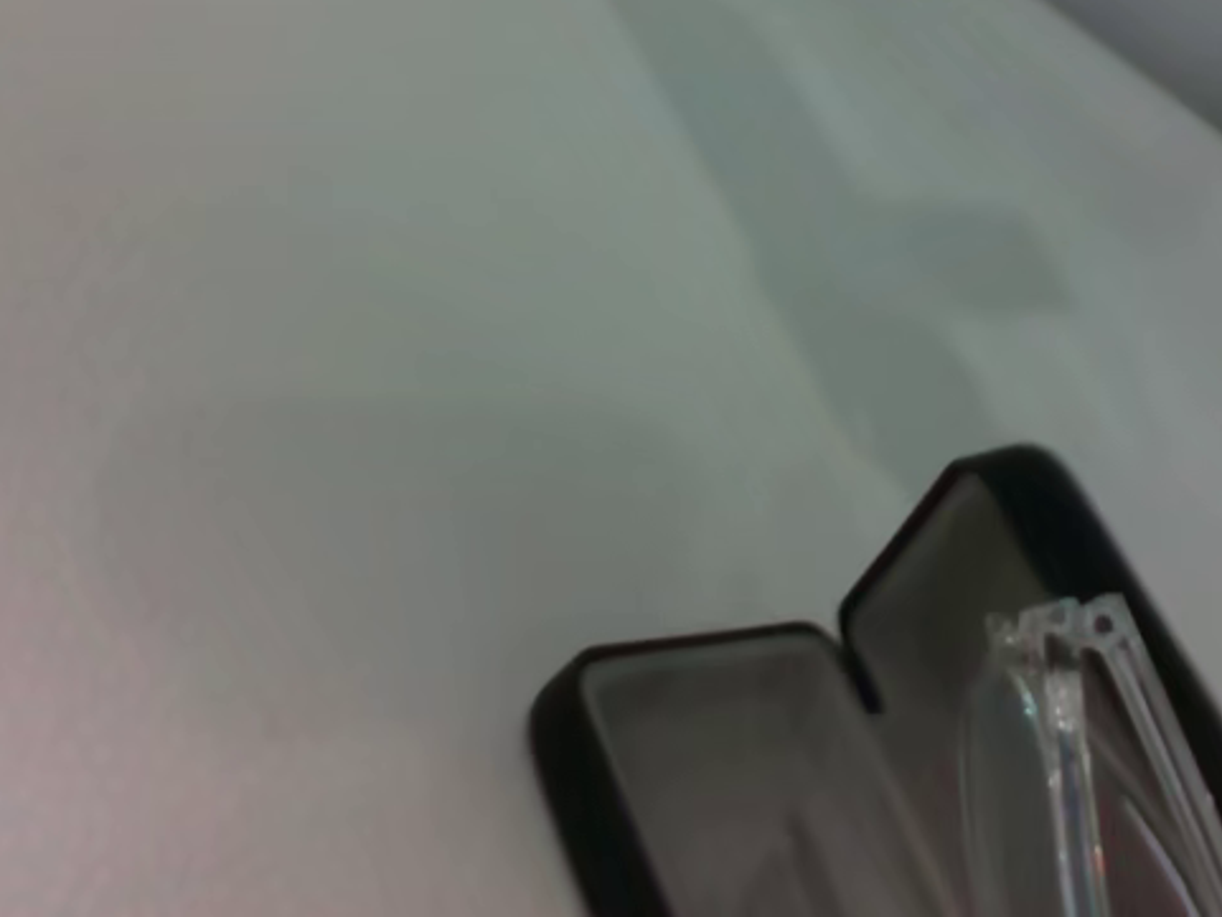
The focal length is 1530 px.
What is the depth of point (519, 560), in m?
0.28
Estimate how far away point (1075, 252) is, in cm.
51.4
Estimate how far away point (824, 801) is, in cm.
27.7
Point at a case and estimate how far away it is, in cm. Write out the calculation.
Location: (776, 770)
Edges: (550, 682), (1197, 682)
Size in pixels = 1197 - 550 = 647 px
Physical size: about 10.7 cm
Distance from the camera = focal length * physical size / size in pixels = 1530 * 10.7 / 647 = 25.3 cm
